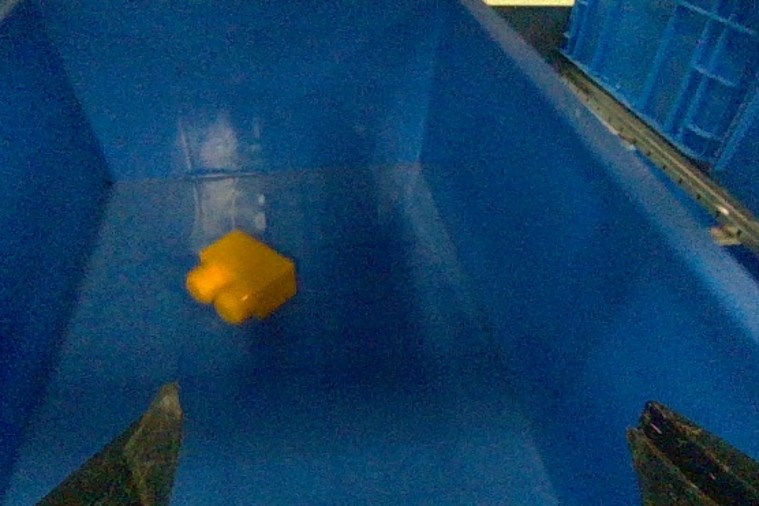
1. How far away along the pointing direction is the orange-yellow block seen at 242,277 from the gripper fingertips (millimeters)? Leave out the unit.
273
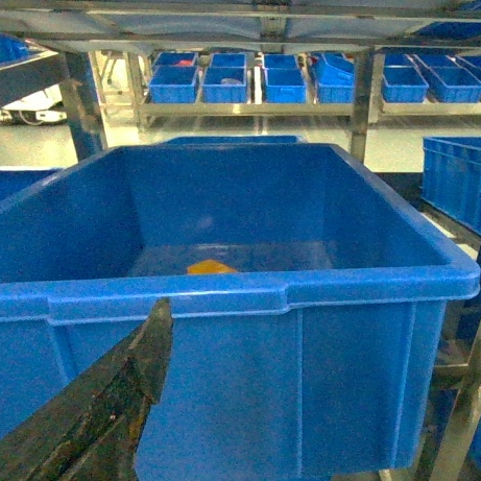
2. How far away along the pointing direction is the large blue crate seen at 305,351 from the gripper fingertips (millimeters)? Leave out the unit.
108
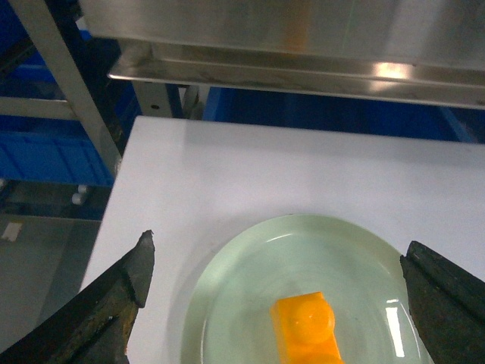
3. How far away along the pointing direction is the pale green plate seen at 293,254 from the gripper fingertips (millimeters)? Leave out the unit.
107
